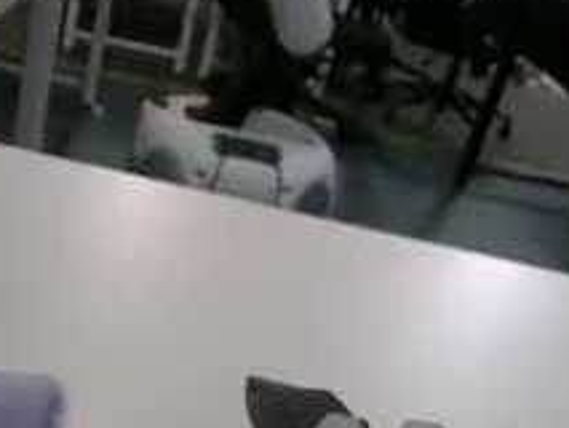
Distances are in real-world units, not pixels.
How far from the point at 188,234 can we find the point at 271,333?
116 millimetres

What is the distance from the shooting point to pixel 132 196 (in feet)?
2.04

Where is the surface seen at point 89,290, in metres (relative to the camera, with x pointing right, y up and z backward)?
(-0.111, -0.043, -0.492)

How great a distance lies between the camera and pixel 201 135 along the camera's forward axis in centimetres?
234.6

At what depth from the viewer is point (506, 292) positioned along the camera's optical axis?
641mm

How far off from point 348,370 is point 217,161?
1807mm

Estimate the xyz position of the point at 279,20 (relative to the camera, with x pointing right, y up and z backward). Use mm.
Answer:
(-23, 485, -2302)

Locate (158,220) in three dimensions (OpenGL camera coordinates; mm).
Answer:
(-85, -4, -596)

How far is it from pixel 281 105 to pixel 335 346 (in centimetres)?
246.0

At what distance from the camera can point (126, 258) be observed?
1.763 ft

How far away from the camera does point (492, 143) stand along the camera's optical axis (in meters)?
3.84

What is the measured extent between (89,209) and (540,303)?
0.31 meters

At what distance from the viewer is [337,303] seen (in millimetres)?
558

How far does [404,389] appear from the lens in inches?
19.38

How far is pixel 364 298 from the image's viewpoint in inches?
22.65

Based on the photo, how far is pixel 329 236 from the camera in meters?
0.65

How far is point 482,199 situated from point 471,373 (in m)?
2.87
